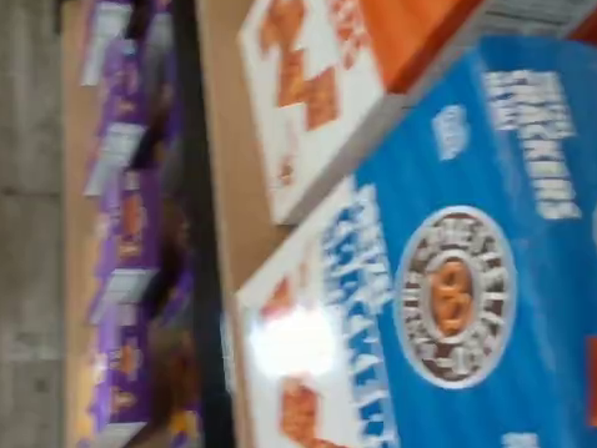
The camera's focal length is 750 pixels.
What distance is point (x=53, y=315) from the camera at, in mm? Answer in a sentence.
Point (x=53, y=315) lies at roughly 1106 millimeters from the camera.
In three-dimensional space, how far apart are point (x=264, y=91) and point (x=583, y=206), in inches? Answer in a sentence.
Going straight from point (x=264, y=91) to point (x=583, y=206) covers 10.6 inches.
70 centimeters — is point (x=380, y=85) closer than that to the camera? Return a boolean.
True
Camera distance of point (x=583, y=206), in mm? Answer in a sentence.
The distance between the lens and point (x=583, y=206) is 218 millimeters.
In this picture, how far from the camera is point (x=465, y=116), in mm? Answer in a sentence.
Point (x=465, y=116) lies at roughly 240 millimeters from the camera.
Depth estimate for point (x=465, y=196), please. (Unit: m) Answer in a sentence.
Along the camera's viewing axis, point (x=465, y=196) is 0.237 meters out.
